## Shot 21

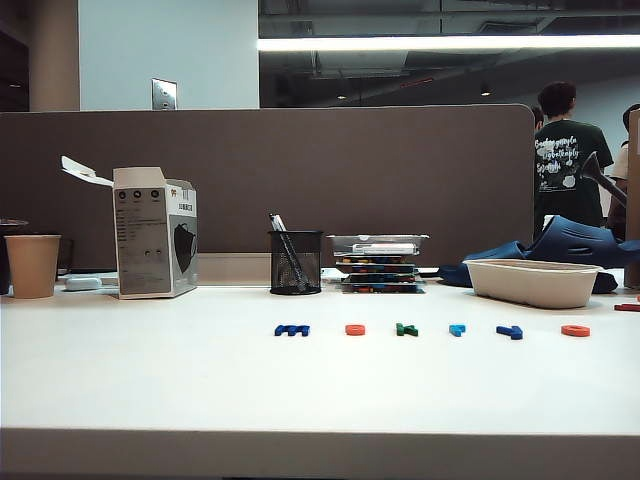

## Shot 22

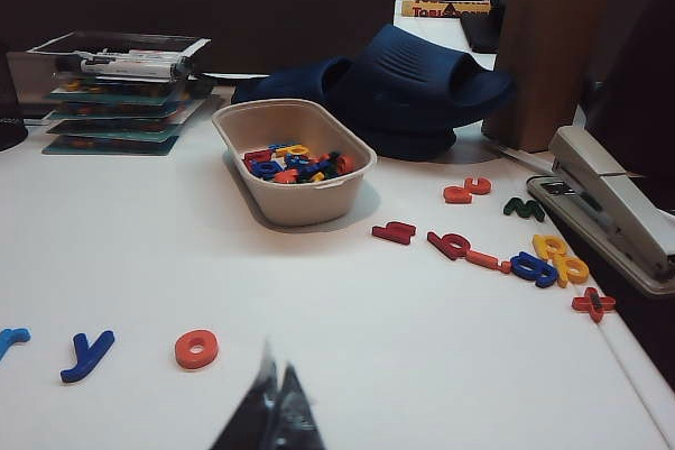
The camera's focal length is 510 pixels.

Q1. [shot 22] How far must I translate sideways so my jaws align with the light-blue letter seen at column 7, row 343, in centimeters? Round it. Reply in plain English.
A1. Should be 18 cm to the left.

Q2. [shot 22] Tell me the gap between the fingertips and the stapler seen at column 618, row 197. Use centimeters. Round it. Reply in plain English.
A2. About 36 cm from the stapler seen at column 618, row 197.

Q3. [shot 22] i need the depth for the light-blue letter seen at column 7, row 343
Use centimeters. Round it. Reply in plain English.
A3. The camera is 30 cm from the light-blue letter seen at column 7, row 343.

